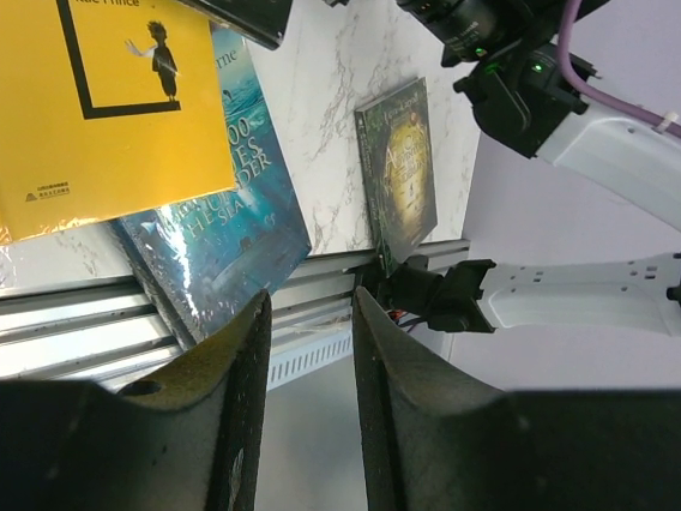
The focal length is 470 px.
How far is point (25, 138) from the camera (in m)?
0.227
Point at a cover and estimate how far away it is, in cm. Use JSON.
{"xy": [392, 125], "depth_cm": 55.2}
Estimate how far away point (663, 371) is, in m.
0.715
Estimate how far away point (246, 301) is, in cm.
39.2
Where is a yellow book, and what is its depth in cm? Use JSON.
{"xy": [77, 73], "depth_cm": 24.2}
